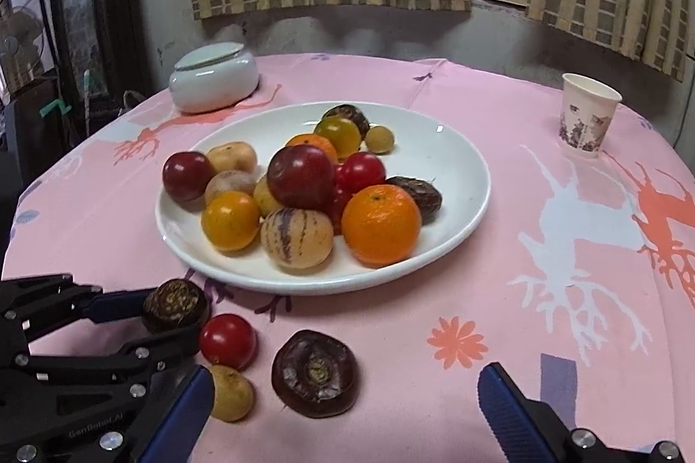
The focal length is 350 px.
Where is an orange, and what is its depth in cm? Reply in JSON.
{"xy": [382, 219], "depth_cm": 18.5}
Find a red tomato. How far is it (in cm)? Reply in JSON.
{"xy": [226, 338], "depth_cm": 16.3}
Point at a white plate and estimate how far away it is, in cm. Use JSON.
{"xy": [429, 151], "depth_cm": 29.7}
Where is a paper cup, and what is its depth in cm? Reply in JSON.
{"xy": [591, 102], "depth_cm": 25.9}
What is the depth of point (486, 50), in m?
0.787
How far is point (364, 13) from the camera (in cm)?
82.6
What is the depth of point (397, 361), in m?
0.176
